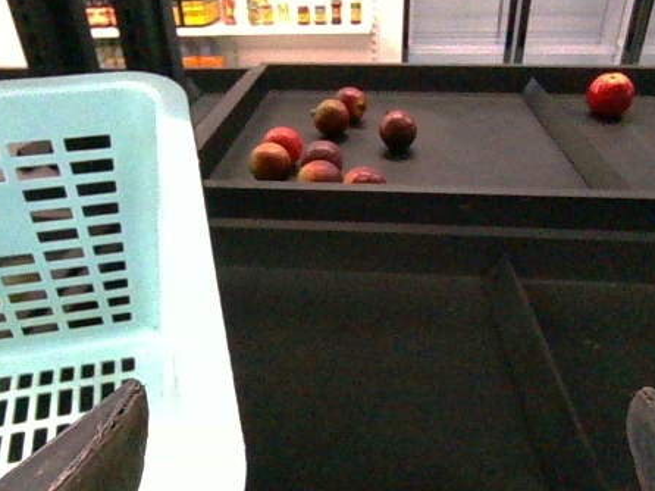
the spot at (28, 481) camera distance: 7.3 centimeters
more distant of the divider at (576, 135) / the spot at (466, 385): the divider at (576, 135)
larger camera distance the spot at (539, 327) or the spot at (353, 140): the spot at (353, 140)
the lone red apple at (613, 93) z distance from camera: 124.0 centimeters
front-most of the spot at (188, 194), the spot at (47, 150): the spot at (188, 194)
